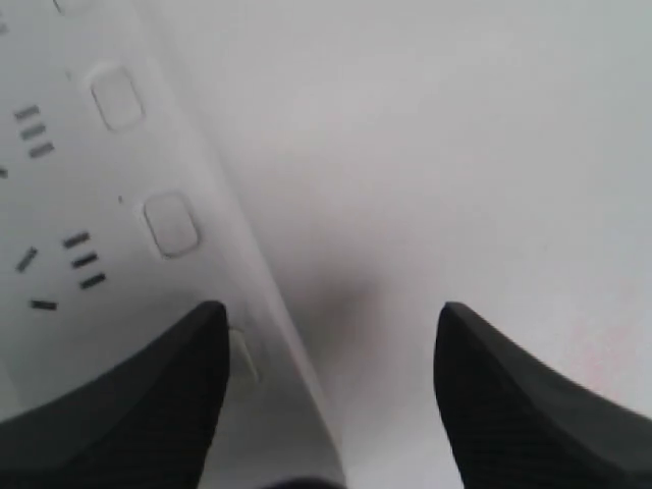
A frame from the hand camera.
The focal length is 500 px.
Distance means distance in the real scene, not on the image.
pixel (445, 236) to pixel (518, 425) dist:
89 mm
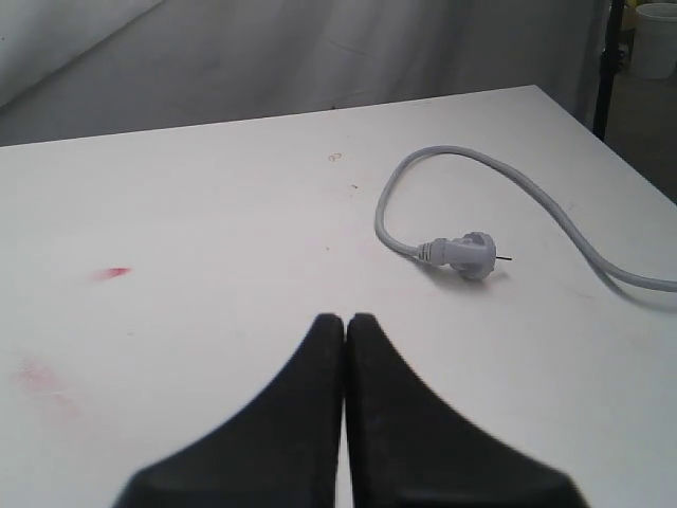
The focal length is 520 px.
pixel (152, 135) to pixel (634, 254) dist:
535 mm
